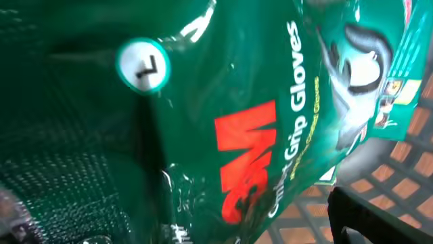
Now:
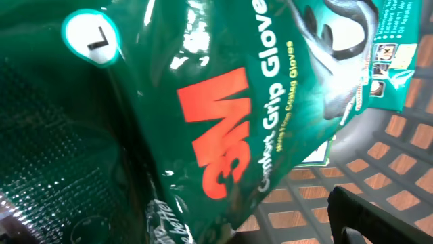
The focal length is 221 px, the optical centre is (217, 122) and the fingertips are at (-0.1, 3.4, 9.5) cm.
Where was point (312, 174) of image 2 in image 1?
[320, 192]
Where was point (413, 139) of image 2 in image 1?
[417, 166]
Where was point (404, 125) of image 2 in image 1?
[409, 150]
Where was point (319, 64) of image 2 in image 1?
[339, 98]
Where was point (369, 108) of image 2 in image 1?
[372, 138]
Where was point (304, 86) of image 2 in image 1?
[324, 119]
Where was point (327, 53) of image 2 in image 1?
[346, 88]
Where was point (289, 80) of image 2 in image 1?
[313, 114]
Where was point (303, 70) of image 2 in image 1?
[325, 104]
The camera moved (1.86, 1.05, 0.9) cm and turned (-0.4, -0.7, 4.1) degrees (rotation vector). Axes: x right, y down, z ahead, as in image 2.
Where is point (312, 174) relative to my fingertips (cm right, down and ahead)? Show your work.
In image 1: (320, 192)
Lens distortion: small
Corrected for the turn = (320, 192) rotated by (0.4, 0.7, -4.1) degrees = (328, 183)
Disparity in x = 328 - 312 = 16 px
Pixels from centre = 328 - 217 = 111 px
Depth = (focal length × move right - pixels from centre × move ahead) / disparity = (221 × 1.86 - 111 × 0.9) / 16 = (411.06 - 99.9) / 16 = 311.16 / 16 = 19.4 cm
Right of the camera = (x - centre x) × depth / focal length = (312 - 217) × 19.4 / 221 = 8.3 cm
Down from the camera = (y - centre y) × depth / focal length = (174 - 122) × 19.4 / 221 = 4.6 cm
From the fingertips = (right, down, depth) - fingertips = (8.3, 4.6, 19.4) - (-0.1, 3.4, 9.5) = (8.4, 1.2, 9.9) cm
Is that point where the fingertips would close? no
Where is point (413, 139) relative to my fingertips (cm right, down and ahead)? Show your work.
In image 1: (417, 166)
Lens distortion: small, but there's too little parallax to triangulate reliably
Depth ≈ 19.0 cm
Right of the camera ≈ 17.2 cm
Down from the camera ≈ 1.5 cm
From the fingertips = (right, down, depth) - fingertips = (17.2, 1.5, 19.0) - (-0.1, 3.4, 9.5) = (17.3, -1.9, 9.5) cm
Is that point where the fingertips would close? no
